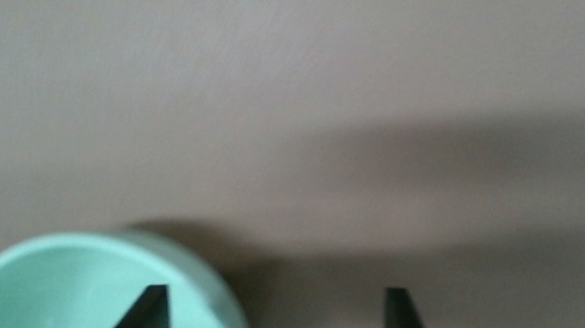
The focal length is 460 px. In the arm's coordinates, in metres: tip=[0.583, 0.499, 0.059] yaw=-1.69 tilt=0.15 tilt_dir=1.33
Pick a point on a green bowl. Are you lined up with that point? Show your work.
Green bowl: pixel (54, 290)
Spot straight below the gripper: (305, 249)
Offset right in the picture: about -0.120 m
Offset up in the picture: about -0.017 m
Picture right, in the arm's axes = (cos(yaw), sin(yaw)) = (cos(-1.69), sin(-1.69)) = (-0.119, -0.993)
Picture up, in the arm's axes = (-sin(yaw), cos(yaw)) = (0.993, -0.119)
Move = offset right * picture right + offset up * picture up = -0.120 * (-0.119, -0.993) + (-0.017) * (0.993, -0.119) = (-0.003, 0.121) m
Goal = tip + move = (0.583, 0.499) + (-0.003, 0.121) = (0.580, 0.620) m
Distance to move = sqrt((-0.003)^2 + 0.121^2) = 0.121 m
Lined up (within 0.02 m)? 0.121 >= 0.02, so no
